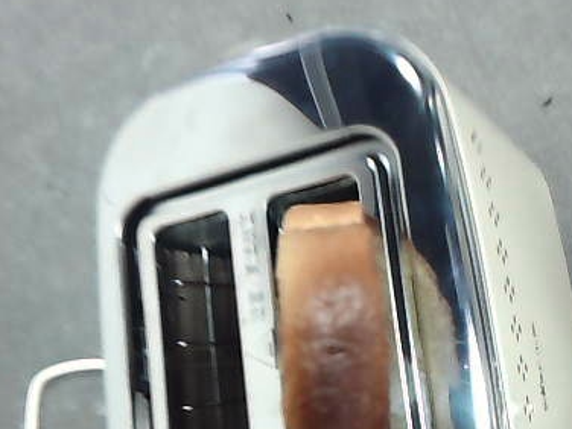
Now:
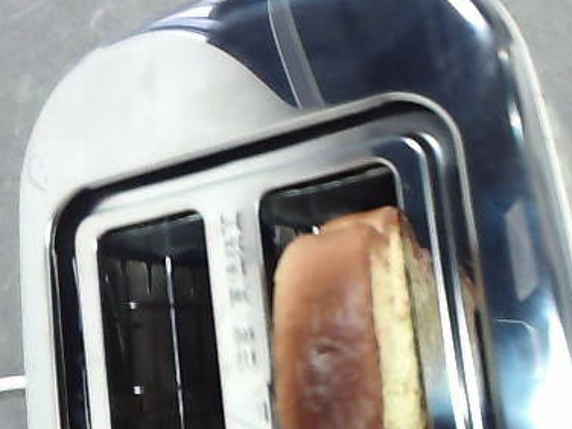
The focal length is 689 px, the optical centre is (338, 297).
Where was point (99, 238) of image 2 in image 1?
[155, 233]
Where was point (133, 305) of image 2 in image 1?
[178, 282]
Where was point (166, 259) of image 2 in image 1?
[202, 249]
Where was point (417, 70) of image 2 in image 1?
[372, 110]
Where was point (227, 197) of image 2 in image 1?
[245, 200]
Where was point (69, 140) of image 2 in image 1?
[133, 162]
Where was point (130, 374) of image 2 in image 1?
[176, 334]
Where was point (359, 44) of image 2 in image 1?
[335, 93]
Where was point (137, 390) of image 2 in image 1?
[182, 344]
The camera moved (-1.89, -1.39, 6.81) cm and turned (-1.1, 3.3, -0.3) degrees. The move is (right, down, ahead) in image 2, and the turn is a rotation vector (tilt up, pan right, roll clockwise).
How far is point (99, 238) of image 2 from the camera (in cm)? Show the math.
Same point in image 1: (155, 233)
Lens distortion: small
Corrected for the turn = (155, 233) rotated by (1.1, -3.3, 0.3) degrees = (112, 217)
Disparity in y = 217 - 238 = -21 px
Pixels from centre = 217 - 297 = -80 px
Depth = (focal length * move down - pixels from centre * move ahead) / disparity = (689 * (-1.39) - (-80) * 6.81) / (-21) = (-957.71 - (-544.8)) / (-21) = -412.91 / (-21) = 19.7 cm
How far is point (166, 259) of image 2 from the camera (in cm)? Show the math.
Same point in image 1: (202, 249)
Lens distortion: small
Corrected for the turn = (202, 249) rotated by (1.1, -3.3, 0.3) degrees = (160, 234)
Disparity in y = 234 - 259 = -25 px
Pixels from centre = 234 - 297 = -63 px
Depth = (focal length * move down - pixels from centre * move ahead) / disparity = (689 * (-1.39) - (-63) * 6.81) / (-25) = (-957.71 - (-429.03)) / (-25) = -528.68 / (-25) = 21.1 cm
